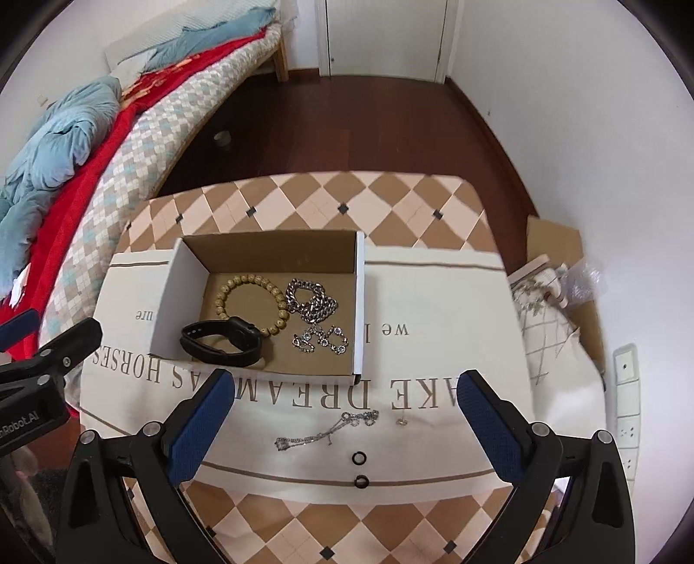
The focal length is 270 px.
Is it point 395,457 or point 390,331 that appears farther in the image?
point 390,331

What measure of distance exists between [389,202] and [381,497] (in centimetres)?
33.1

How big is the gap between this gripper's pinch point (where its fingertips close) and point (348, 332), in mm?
127

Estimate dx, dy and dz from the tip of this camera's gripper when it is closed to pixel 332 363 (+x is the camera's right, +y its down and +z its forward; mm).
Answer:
(-12, 27, 115)

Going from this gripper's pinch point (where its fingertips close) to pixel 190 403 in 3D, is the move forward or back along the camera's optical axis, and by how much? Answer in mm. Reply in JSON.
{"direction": "back", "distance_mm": 52}

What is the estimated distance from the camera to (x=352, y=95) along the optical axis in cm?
131.3

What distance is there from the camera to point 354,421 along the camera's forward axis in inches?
8.75

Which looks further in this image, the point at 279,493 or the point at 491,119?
the point at 491,119

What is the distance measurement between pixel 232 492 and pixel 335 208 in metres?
0.341

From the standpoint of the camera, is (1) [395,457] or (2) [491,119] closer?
(1) [395,457]

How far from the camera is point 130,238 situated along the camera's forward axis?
320mm

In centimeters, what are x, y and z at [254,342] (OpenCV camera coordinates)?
(-8.1, 4.2, 22.8)

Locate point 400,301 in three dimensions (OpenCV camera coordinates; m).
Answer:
(0.056, 0.007, 0.269)

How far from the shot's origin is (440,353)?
9.69 inches

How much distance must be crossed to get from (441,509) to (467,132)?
1.576 m

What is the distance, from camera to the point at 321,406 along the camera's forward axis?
229 millimetres

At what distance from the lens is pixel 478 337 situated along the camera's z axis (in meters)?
0.251

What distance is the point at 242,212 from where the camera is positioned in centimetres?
32.5

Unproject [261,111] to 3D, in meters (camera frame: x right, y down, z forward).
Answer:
(-0.497, -1.090, 1.260)

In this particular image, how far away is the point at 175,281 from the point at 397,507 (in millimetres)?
297

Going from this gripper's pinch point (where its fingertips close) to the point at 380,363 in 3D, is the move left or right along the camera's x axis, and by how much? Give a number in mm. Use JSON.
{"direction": "right", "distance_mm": 32}

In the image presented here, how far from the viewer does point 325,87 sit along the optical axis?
4.527ft

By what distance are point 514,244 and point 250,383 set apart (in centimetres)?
99.5

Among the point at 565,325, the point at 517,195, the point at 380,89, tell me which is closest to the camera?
the point at 565,325

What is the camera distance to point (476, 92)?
3.629ft

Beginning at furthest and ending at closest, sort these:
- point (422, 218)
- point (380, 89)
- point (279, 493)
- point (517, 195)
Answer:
1. point (380, 89)
2. point (517, 195)
3. point (422, 218)
4. point (279, 493)

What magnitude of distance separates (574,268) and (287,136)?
50.75 inches
